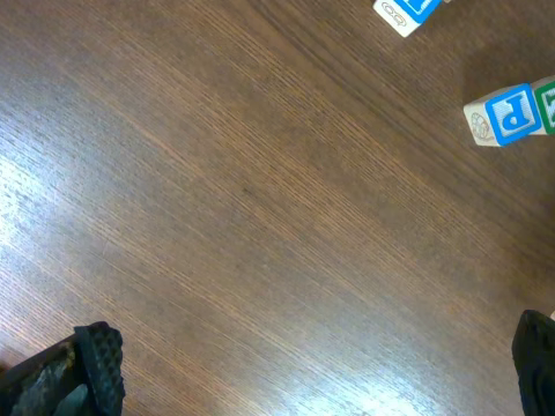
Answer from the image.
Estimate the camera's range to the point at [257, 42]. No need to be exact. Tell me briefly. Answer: Estimated at 249 mm.
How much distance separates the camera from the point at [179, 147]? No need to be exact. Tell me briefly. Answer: Roughly 263 mm.
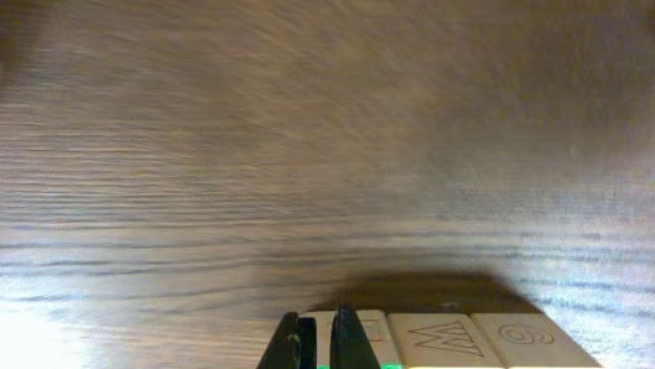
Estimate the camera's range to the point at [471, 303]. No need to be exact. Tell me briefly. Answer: Estimated at 149 mm.
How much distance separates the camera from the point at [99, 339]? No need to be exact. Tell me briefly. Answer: Roughly 145 mm.
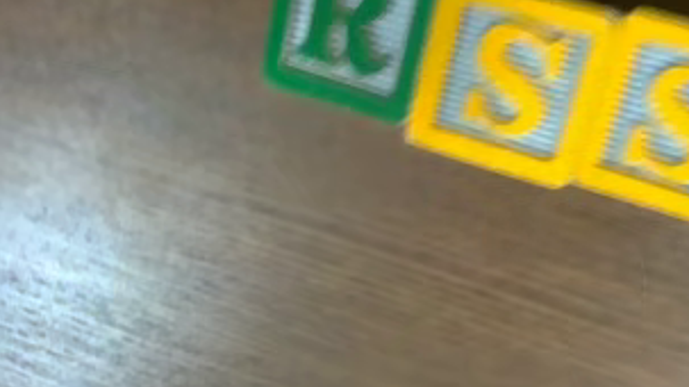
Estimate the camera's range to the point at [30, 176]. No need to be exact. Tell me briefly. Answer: Estimated at 212 mm.
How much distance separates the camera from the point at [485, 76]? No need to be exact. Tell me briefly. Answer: Roughly 127 mm.
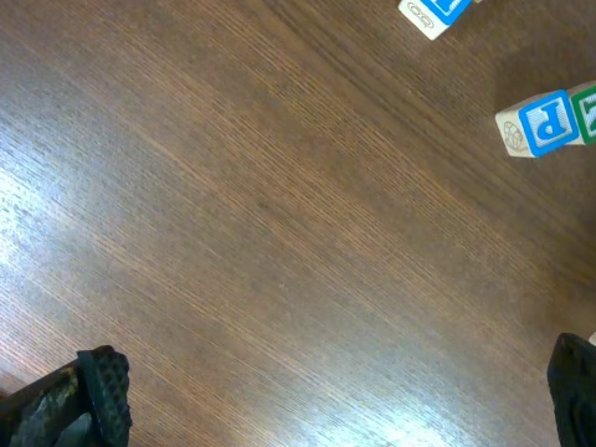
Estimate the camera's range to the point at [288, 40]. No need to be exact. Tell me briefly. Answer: Estimated at 247 mm.
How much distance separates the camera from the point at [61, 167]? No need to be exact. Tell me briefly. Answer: Roughly 267 mm.
